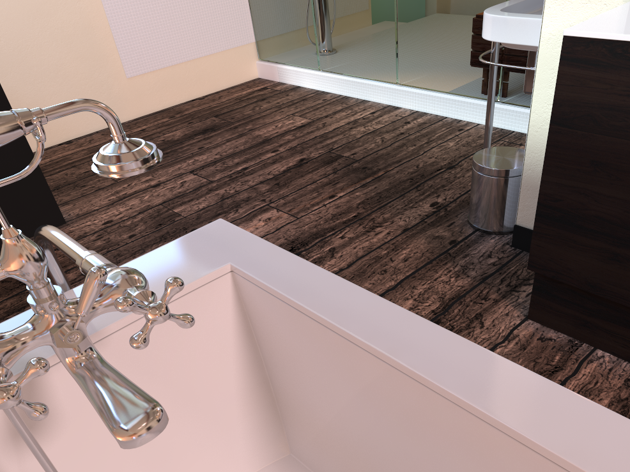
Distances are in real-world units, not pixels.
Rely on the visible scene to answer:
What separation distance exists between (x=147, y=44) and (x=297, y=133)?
1266 millimetres

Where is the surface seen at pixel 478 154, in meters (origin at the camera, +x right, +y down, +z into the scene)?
(0.61, -0.30, 2.12)

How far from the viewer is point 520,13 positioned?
6.82ft

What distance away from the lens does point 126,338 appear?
84cm

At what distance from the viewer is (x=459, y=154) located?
9.30 feet

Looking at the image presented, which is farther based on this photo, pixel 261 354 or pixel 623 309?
pixel 623 309

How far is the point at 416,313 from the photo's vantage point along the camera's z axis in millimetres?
1812

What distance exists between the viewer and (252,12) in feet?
13.7

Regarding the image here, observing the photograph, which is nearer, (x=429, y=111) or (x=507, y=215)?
(x=507, y=215)

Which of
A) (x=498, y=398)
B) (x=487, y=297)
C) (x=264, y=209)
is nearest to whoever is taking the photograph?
(x=498, y=398)

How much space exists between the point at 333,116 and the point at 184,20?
4.19ft

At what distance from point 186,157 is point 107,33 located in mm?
1071

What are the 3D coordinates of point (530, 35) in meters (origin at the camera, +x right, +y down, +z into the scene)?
(0.69, -0.64, 1.84)

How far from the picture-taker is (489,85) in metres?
2.16

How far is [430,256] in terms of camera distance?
2.08 m

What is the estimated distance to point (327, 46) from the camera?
378 cm

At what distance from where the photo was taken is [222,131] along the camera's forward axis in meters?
3.46

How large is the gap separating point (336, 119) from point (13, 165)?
1809 mm

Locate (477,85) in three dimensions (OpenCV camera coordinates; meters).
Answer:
(0.88, -0.82, 3.09)

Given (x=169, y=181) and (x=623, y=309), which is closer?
(x=623, y=309)

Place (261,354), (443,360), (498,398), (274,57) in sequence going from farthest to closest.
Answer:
(274,57), (261,354), (443,360), (498,398)

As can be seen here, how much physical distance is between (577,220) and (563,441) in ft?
3.14

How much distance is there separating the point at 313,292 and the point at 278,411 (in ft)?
1.09
